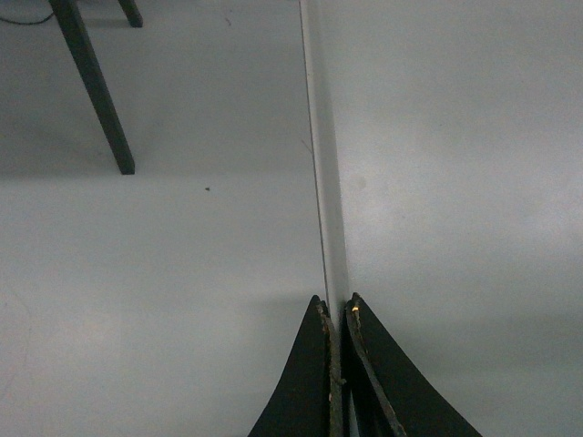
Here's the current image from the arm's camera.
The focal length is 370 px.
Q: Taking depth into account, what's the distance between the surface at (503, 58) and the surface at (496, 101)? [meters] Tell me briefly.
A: The surface at (503, 58) and the surface at (496, 101) sit about 0.020 meters from each other.
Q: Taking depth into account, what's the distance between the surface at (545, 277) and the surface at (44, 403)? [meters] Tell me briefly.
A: The surface at (545, 277) and the surface at (44, 403) sit about 1.008 meters from each other.
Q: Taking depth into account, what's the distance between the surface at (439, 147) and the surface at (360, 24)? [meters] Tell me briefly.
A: The surface at (439, 147) and the surface at (360, 24) sit about 0.056 meters from each other.
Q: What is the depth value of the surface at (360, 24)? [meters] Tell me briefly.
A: The estimated depth of the surface at (360, 24) from the camera is 0.136 meters.
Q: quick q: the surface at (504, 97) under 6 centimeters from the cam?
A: Nope
